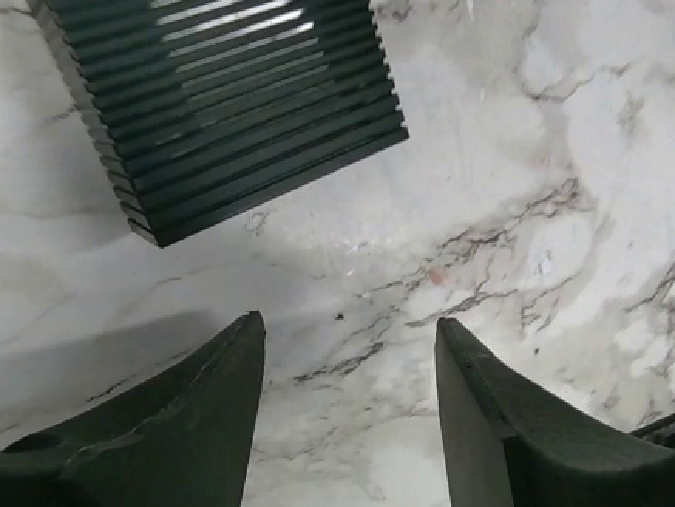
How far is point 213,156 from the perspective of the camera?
0.409ft

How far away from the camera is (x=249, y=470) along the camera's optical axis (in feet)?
0.577

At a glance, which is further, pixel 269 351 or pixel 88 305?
pixel 269 351

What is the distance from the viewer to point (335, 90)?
13.5 cm

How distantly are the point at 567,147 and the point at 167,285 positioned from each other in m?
0.145

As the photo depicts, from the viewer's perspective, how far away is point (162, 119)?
4.70 inches

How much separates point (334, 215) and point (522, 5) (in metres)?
0.093

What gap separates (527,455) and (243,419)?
0.072 meters

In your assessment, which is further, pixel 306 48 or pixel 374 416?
pixel 374 416

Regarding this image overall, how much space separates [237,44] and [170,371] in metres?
0.065

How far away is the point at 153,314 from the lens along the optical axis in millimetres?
154

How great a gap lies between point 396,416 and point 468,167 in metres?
0.084

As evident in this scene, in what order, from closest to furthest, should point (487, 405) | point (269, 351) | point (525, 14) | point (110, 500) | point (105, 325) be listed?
point (110, 500), point (487, 405), point (105, 325), point (269, 351), point (525, 14)

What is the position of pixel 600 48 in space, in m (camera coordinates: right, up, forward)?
(0.094, 0.073, 0.211)

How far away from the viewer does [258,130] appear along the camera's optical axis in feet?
0.419

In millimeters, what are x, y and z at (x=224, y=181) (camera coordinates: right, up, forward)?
(-23, 15, 128)

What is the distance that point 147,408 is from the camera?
0.295ft

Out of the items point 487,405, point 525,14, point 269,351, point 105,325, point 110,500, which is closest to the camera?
point 110,500

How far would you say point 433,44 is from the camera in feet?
0.582

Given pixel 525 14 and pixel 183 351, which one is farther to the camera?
pixel 525 14

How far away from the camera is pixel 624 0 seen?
0.212m

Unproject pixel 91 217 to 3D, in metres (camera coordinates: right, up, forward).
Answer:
(-0.057, 0.008, 0.143)

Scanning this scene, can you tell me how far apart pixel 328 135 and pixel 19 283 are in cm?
7.7
